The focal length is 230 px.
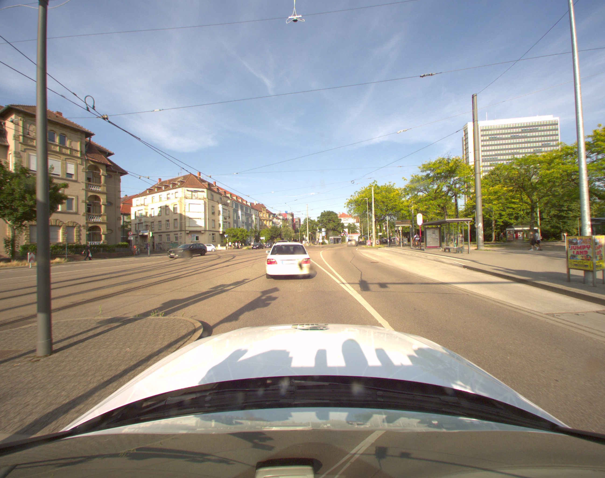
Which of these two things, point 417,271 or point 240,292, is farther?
point 417,271

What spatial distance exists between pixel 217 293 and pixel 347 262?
10104 mm

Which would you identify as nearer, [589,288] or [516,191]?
[589,288]

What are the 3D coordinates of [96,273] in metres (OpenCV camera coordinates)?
(-11.36, 1.92, 12.21)

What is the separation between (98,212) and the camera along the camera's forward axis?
3119 centimetres

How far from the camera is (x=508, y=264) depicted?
10.2 metres

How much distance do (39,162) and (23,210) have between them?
24341 millimetres

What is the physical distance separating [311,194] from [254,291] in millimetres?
29423

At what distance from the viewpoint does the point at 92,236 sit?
30.6m

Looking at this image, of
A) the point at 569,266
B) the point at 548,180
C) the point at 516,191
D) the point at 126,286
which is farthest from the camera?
the point at 516,191

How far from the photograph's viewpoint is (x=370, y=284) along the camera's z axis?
7.75m

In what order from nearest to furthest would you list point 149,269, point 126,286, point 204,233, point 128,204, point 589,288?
point 589,288, point 126,286, point 149,269, point 204,233, point 128,204

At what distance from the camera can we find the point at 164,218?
176 ft

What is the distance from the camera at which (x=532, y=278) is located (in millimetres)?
6953

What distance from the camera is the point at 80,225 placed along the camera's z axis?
2807 centimetres

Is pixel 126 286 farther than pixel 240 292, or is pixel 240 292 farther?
pixel 126 286

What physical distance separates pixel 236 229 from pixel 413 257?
5250 centimetres

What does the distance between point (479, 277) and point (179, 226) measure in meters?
55.6

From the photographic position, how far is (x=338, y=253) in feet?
82.2

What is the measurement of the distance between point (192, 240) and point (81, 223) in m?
31.5

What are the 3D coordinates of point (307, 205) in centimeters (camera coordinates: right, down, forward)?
(16, -865, 6146)

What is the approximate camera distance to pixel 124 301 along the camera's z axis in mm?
5777

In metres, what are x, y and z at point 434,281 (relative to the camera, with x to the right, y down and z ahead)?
(4.46, 1.52, 7.89)
